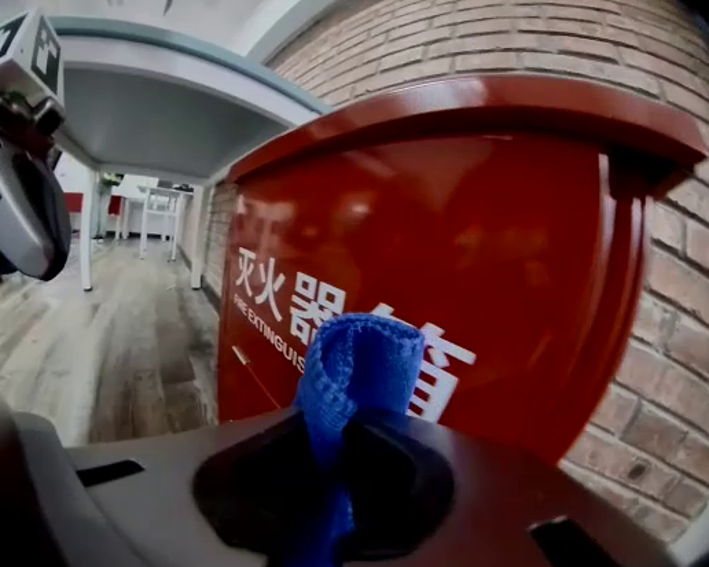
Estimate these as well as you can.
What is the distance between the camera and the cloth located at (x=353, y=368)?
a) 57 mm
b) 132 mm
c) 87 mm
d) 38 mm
c
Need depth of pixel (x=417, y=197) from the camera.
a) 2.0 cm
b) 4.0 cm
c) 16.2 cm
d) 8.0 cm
d
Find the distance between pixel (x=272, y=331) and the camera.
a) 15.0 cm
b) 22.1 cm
a
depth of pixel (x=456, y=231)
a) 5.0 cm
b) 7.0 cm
b
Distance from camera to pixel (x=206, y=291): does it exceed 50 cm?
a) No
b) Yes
b
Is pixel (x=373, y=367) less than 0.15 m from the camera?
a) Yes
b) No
a
